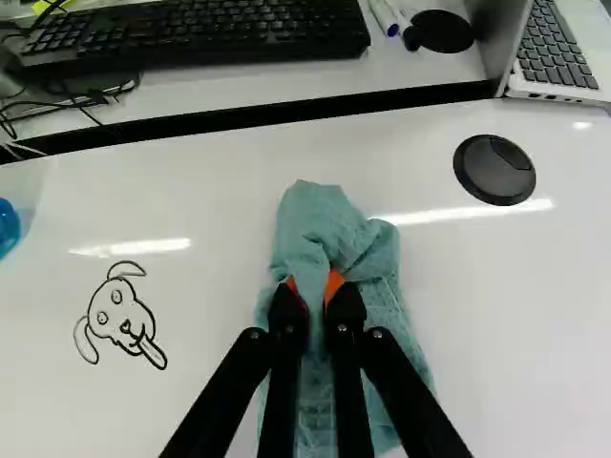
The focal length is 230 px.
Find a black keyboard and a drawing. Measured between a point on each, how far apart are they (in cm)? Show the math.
Black keyboard: at (200, 30), depth ≈ 26.7 cm
Drawing: at (122, 319), depth ≈ 20.7 cm
Offset across the image ≈ 32.7 cm
Depth offset = 26.7 - 20.7 = 6.0 cm
Distance = sqrt(offset across the image^2 + depth offset^2) = sqrt(32.7^2 + 6.0^2) = 33.2 cm
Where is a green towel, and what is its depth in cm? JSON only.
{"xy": [321, 224], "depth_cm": 16.4}
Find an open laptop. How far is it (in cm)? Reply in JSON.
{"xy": [560, 48], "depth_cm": 28.1}
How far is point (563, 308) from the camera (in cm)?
20.8
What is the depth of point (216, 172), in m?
0.249
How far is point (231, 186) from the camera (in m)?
0.244
